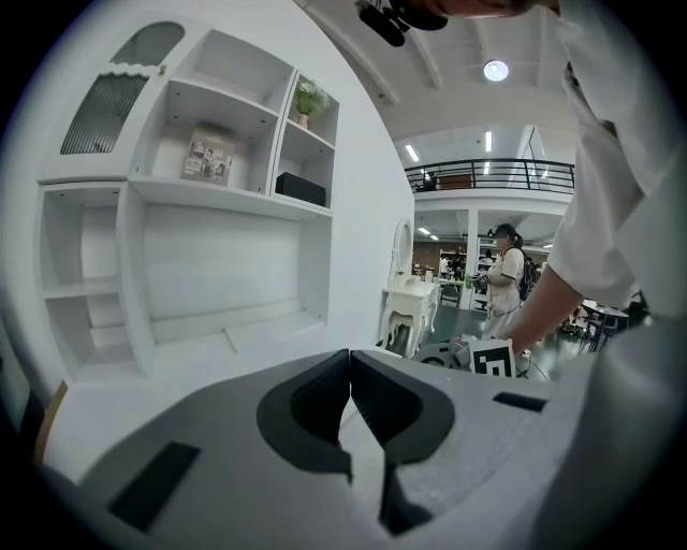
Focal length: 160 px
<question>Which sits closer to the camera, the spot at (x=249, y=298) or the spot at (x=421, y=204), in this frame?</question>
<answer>the spot at (x=249, y=298)</answer>
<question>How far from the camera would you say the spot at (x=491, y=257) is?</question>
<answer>about 3.26m</answer>
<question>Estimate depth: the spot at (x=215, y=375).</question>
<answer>about 0.33m</answer>
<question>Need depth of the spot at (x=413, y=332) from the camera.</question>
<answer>about 1.51m</answer>
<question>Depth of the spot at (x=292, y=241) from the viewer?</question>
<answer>about 0.80m</answer>
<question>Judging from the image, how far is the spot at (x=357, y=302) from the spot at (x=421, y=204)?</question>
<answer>about 3.69m</answer>
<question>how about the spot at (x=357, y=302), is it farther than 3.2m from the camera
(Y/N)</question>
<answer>N</answer>
